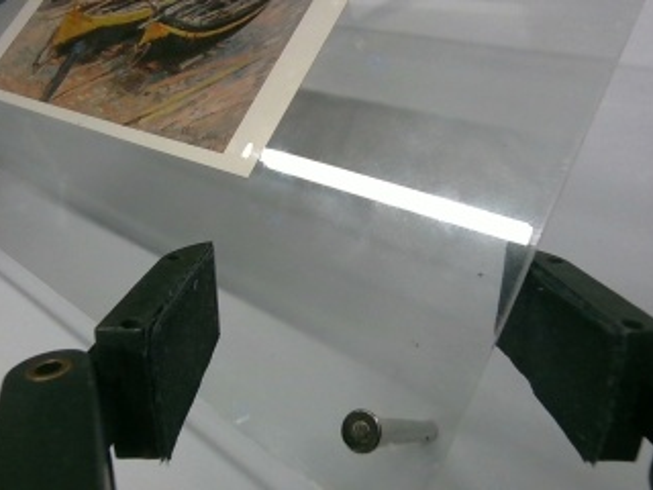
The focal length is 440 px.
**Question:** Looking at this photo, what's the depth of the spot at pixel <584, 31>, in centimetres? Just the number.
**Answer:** 22.8

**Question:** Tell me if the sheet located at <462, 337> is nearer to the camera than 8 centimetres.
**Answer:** no

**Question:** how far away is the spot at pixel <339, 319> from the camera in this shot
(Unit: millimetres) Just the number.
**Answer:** 167

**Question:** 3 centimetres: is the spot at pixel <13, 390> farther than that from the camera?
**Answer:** yes

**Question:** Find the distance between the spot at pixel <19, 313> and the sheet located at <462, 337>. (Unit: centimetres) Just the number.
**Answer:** 19.8

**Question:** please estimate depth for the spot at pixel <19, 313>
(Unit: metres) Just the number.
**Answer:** 0.205

